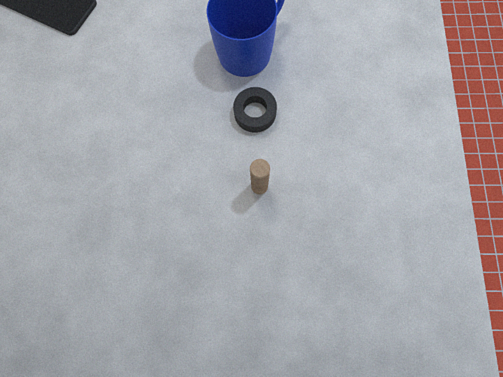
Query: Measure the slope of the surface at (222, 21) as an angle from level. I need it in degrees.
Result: around 86 deg
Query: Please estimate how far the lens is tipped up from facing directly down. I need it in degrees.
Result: around 14 deg
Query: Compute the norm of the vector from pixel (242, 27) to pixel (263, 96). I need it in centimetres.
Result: around 12.3 centimeters
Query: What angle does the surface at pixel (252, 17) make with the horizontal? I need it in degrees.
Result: around 85 deg
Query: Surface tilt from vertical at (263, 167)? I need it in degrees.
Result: around 90 deg
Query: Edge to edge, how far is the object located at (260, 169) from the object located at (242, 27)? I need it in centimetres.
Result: around 14.8 centimeters
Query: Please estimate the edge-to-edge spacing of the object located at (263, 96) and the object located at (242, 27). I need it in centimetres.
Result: around 2.7 centimeters
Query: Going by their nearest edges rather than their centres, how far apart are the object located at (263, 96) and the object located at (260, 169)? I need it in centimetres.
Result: around 6.6 centimeters
